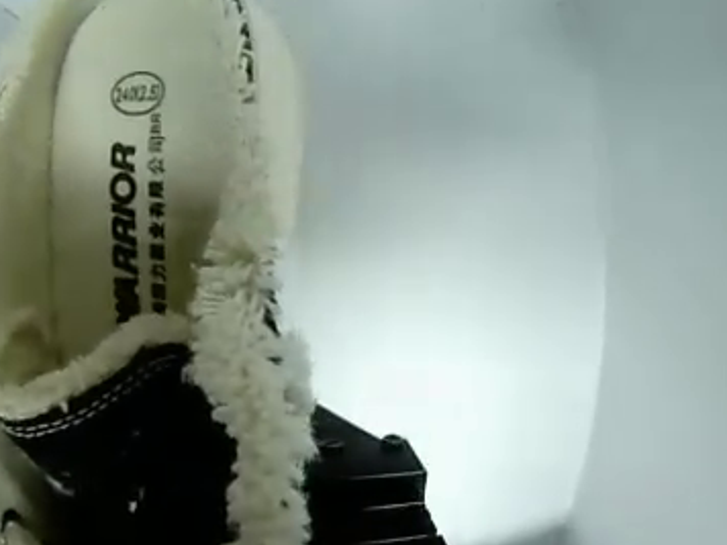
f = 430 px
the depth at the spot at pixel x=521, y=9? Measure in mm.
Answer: Somewhere near 186 mm.
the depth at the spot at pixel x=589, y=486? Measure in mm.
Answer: Somewhere near 223 mm.
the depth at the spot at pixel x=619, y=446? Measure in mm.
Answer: Somewhere near 209 mm.
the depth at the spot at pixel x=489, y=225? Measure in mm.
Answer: Somewhere near 195 mm.
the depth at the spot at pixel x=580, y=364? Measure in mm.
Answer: Somewhere near 217 mm.
